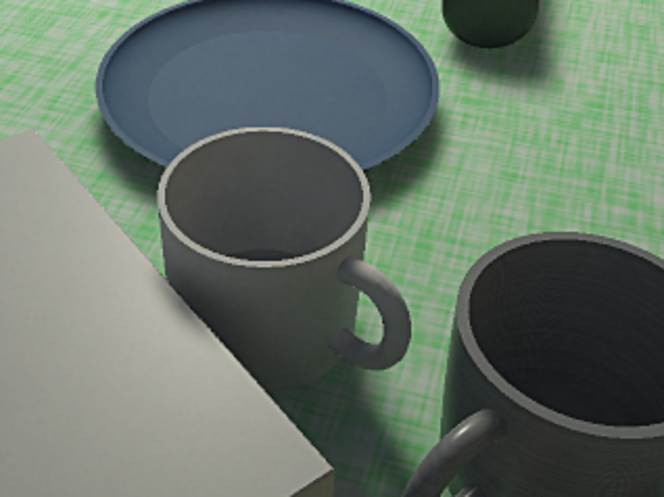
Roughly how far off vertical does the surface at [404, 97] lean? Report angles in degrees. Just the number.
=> 70
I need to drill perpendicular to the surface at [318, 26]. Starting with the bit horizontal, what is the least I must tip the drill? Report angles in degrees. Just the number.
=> 71
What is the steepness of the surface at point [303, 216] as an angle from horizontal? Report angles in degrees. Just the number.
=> 88
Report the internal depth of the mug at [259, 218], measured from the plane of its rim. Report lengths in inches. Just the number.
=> 2.5
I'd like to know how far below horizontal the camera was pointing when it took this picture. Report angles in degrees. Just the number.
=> 44
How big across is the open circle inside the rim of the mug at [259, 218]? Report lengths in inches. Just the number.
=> 2.9
